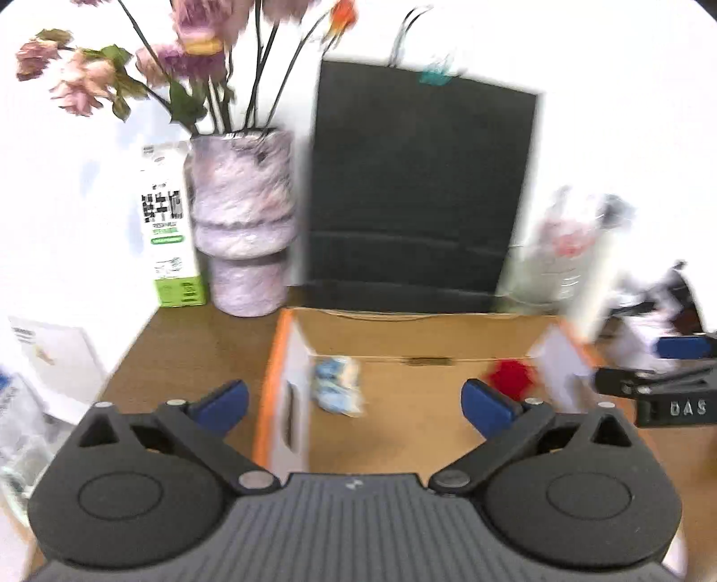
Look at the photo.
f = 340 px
If you stretched a string from the spot at pixel (416,238) straight to the spot at pixel (336,76), how long would it be, in inches? Digits only. 8.1
Out of the spot at pixel (335,216) and the spot at pixel (162,301), which is closer in? spot at pixel (335,216)
Say how far the spot at pixel (606,423) is from the spot at pixel (335,216). I need it in inches. Digits only. 13.3
farther from camera: the spot at pixel (254,136) or the spot at pixel (606,423)? spot at pixel (254,136)
How far is the spot at pixel (441,36) to the spot at pixel (162,301), in inches? Digits only. 21.2
